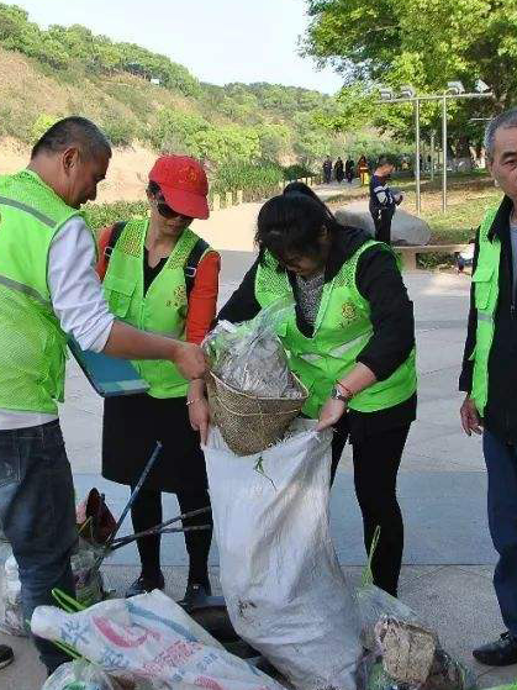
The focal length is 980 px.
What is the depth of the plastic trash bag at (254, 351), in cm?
295.7
